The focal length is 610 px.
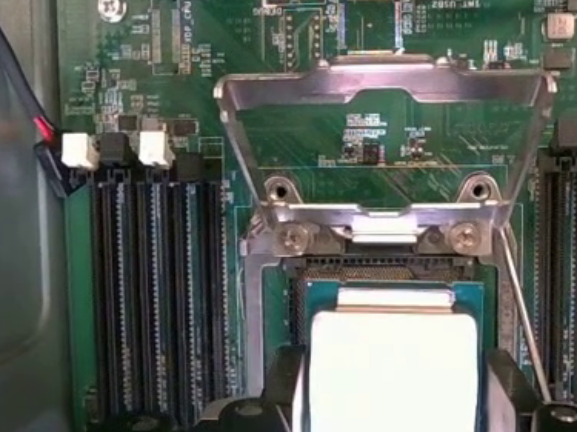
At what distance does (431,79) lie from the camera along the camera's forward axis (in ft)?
0.34

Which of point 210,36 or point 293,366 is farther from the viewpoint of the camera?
point 210,36

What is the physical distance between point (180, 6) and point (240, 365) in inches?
4.08

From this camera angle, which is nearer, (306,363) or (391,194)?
(306,363)

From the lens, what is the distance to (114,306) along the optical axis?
0.588ft

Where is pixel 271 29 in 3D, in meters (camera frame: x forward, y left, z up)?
(0.169, 0.005, 0.052)

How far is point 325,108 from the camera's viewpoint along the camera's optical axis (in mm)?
169

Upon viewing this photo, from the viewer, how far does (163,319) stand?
0.586 feet

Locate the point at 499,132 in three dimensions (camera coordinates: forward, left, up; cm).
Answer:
(16.2, -5.8, 2.3)

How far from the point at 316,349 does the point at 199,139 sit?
0.228ft

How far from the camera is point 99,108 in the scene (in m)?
0.18

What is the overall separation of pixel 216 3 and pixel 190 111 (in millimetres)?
31

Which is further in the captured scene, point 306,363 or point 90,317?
point 90,317

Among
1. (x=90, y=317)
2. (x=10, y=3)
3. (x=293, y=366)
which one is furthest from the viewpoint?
(x=90, y=317)

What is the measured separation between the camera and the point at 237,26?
17.1 cm

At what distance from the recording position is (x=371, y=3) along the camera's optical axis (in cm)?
16.5

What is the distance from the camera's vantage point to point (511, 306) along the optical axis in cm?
16.4

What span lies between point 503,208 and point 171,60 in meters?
0.10

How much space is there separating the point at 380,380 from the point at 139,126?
98 mm

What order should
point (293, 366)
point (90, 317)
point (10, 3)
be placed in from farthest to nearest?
point (90, 317) → point (10, 3) → point (293, 366)

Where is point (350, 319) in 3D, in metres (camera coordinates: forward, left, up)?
(0.143, -0.015, -0.024)

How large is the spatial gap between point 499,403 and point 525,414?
0.01 meters

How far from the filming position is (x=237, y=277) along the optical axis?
0.18 m
